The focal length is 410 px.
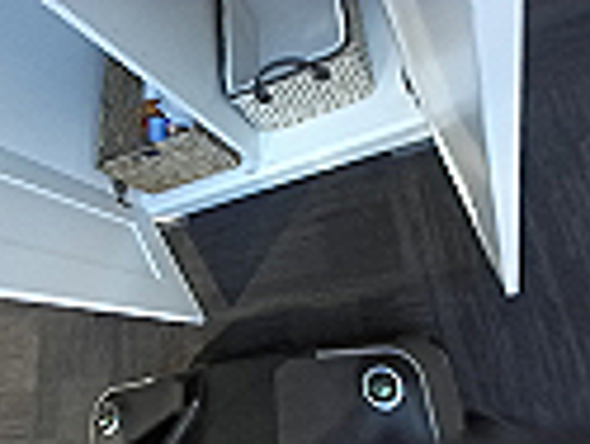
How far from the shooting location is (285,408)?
0.65 m

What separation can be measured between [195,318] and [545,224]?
787mm

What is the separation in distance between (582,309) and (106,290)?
2.949ft

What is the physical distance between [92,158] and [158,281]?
0.37 meters

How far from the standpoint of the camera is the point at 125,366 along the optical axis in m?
1.14

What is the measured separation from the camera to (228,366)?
77.6 cm

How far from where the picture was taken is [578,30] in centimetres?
88.2

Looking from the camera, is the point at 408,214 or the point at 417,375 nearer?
the point at 417,375

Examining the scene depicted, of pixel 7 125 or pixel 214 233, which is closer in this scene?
pixel 7 125

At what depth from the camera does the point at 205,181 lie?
111.3 cm

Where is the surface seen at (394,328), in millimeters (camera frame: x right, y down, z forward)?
(208, 225, 888)

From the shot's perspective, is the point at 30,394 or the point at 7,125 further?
the point at 30,394

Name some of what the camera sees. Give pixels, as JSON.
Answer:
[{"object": "glowing round ring light", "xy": [384, 384]}]

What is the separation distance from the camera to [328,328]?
946 mm

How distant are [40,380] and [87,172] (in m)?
0.75

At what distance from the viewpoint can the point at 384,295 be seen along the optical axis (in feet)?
3.00

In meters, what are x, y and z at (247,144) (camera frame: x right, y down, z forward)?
(-0.113, -0.184, 0.969)

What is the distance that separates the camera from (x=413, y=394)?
1.897 ft
